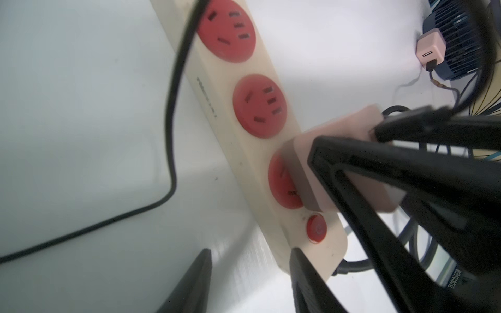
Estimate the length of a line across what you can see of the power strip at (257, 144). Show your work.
Real span ≈ 5.1 cm
Opposite edges: (227, 158), (299, 127)
Span in pixels = sqrt((299 - 227)^2 + (158 - 127)^2) = 78 px
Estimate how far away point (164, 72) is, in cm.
10.8
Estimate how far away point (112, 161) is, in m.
0.09
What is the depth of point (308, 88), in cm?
16.7
